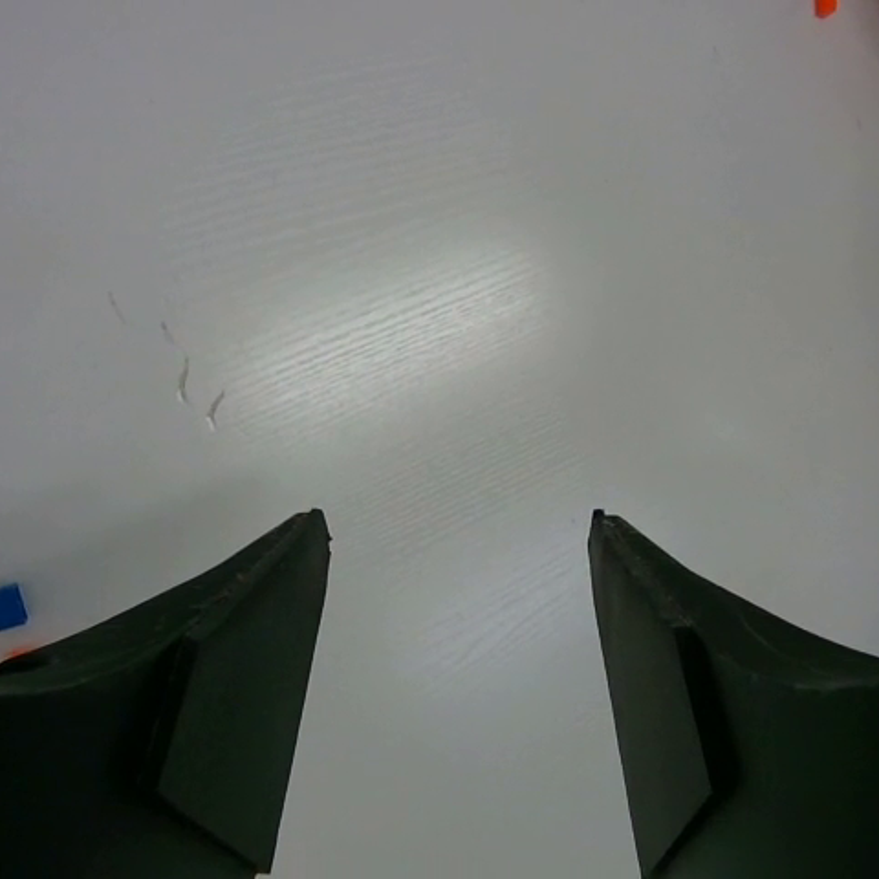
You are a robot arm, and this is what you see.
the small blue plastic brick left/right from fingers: left 7.1 inches
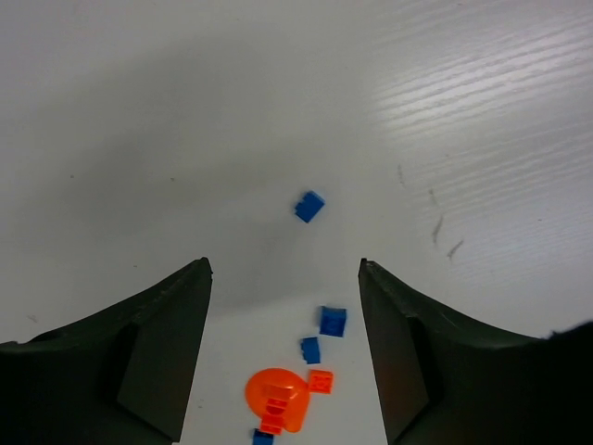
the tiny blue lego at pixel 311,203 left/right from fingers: right 0.5 inches
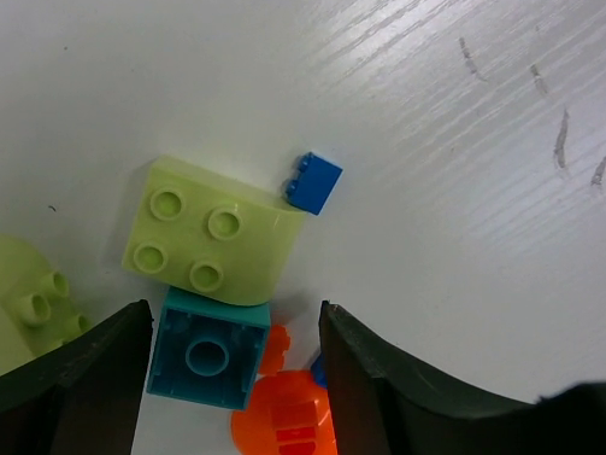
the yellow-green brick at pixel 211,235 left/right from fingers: left 0.2 inches
